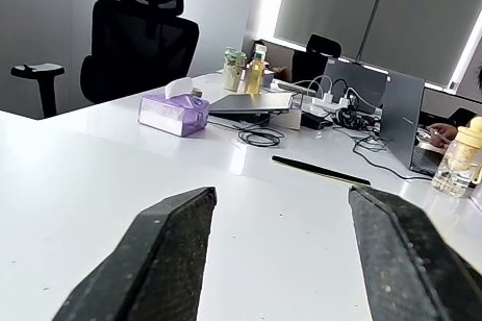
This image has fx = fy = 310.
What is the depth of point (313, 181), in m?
0.60
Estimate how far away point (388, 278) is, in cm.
7.0
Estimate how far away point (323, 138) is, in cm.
94.0
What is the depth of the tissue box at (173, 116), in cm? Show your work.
Physical span: about 7.2 cm
Edges: (173, 133), (174, 97)
Apparent span = sqrt((174 - 173)^2 + (133 - 97)^2) = 36 px
Depth = focal length * physical span / apparent span = 310 * 7.2 / 36 = 62.0 cm
